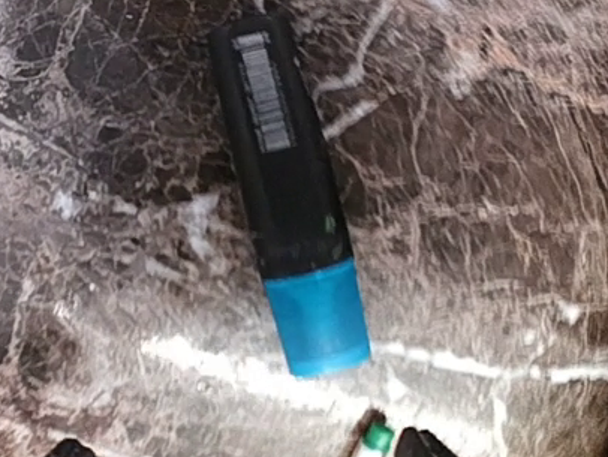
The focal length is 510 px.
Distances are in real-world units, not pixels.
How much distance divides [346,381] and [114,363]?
0.254ft

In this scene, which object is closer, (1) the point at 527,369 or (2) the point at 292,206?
(2) the point at 292,206

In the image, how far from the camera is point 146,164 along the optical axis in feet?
0.486

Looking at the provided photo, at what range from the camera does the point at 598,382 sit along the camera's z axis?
0.182m

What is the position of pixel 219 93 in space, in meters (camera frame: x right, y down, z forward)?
(-0.023, -0.038, 0.139)

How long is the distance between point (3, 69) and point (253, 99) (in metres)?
0.082

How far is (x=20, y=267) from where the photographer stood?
0.490ft

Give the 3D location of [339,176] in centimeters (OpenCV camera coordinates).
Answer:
(1.1, -1.6, 15.5)

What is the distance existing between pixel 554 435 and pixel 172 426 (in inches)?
5.90

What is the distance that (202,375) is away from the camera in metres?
0.162

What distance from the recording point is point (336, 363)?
150 millimetres

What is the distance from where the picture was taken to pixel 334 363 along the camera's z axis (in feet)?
0.491

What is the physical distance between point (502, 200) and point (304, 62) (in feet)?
0.257

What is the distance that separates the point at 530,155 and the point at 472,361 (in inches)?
2.88

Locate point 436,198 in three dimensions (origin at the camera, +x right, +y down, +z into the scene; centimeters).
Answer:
(4.2, -0.9, 16.0)

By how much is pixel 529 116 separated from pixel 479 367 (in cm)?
8.8

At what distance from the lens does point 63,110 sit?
142mm

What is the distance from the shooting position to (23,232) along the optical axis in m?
0.147

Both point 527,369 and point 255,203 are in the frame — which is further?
point 527,369

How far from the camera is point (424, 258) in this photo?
0.163 metres

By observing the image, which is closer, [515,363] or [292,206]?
[292,206]
